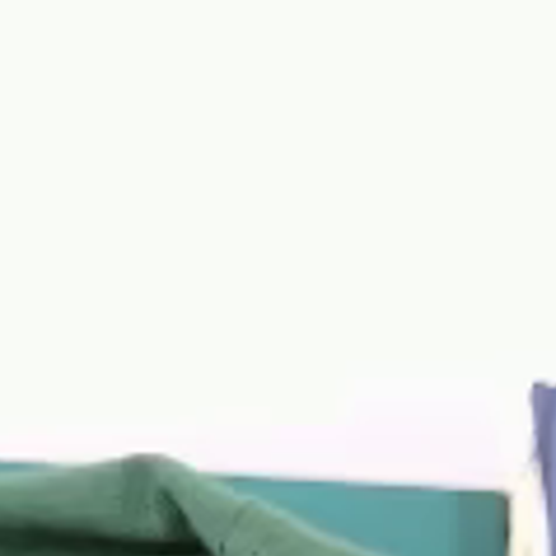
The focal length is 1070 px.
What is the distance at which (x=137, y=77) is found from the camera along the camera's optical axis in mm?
1106

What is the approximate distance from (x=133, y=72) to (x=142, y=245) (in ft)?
0.57

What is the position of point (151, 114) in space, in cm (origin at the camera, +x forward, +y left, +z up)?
(111.4, 12.9, 16.6)

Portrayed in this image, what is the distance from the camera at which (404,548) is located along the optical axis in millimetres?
1011

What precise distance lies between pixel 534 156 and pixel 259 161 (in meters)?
0.30

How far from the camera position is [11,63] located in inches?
42.68

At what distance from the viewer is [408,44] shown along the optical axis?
3.774 feet

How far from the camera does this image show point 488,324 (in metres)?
1.21

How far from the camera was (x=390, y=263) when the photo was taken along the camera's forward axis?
1.18 meters

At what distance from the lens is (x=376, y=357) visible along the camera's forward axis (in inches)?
46.87

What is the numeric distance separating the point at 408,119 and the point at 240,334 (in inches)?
11.24

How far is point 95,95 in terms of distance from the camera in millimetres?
1101

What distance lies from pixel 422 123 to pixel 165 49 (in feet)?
0.92

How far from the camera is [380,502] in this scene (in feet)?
3.51

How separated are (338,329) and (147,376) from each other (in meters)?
0.22

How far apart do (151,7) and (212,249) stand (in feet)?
0.82

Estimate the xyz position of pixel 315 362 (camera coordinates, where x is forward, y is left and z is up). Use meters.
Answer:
(1.178, -0.041, -0.092)

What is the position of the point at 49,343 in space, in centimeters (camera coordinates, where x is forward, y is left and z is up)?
(112.1, 24.2, -6.8)
